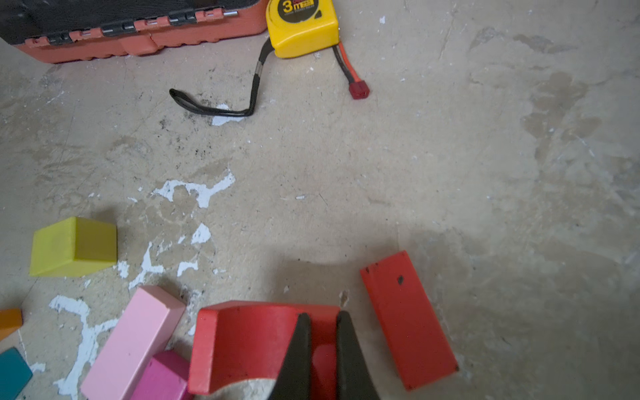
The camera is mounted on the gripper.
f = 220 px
Need to know if the red arch at pixel x=249, y=342 is further from the camera than the red bar at pixel x=409, y=319. Yes or no? No.
What's the z-distance of the spot at x=73, y=209 from the camera? Report lengths in metres. 0.19 m.
How far off is the spot at x=377, y=281 from whoever took this picture? Report lengths in metres. 0.13 m.
